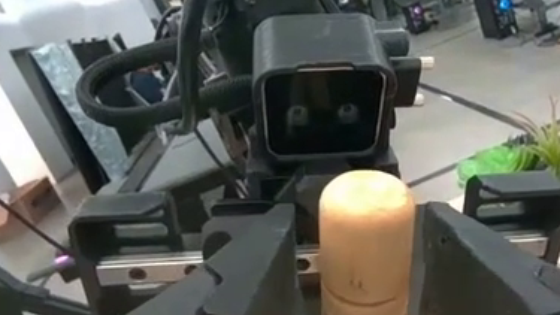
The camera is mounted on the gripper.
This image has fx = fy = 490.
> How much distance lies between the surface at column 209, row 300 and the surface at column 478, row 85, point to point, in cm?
Straight line: 445.0 cm.
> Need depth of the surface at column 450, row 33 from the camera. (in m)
Approximately 6.330 m.
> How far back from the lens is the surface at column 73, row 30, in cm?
I'd estimate 535.1 cm.
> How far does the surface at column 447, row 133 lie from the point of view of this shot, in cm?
343.3 cm, roughly.
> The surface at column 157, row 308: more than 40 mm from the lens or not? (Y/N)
Y.
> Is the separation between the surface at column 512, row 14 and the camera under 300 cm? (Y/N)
N.
